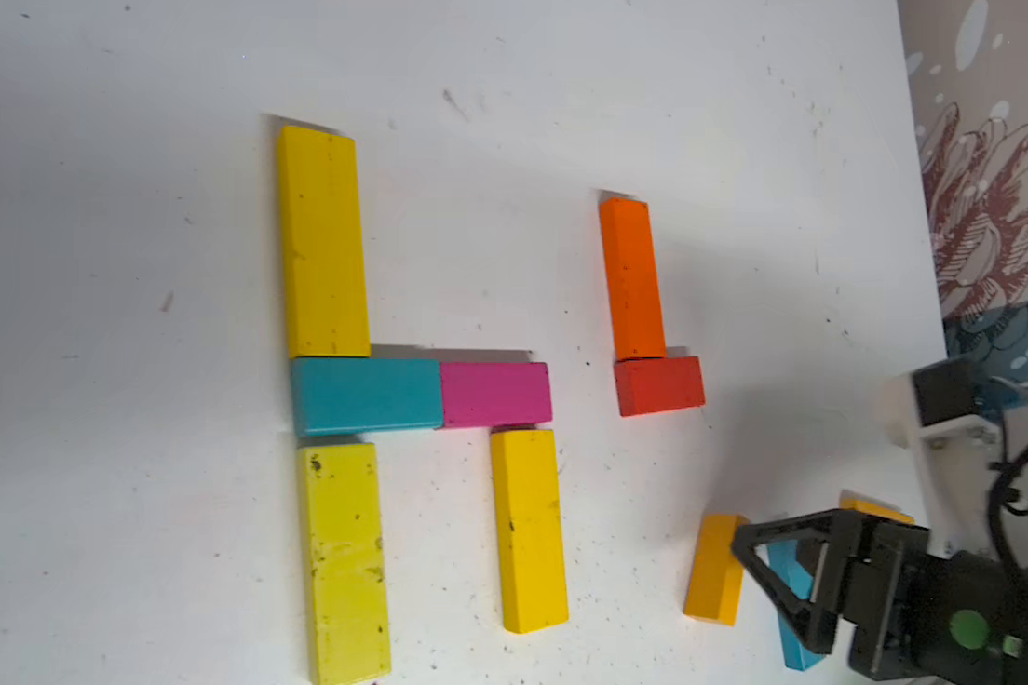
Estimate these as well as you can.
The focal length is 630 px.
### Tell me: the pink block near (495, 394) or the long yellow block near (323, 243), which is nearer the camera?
long yellow block

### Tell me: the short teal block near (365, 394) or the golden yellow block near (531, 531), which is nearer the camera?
short teal block

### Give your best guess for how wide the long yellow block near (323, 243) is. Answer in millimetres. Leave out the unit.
31

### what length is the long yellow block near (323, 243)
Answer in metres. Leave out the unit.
0.09

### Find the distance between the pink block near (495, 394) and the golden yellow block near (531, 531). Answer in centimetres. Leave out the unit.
6

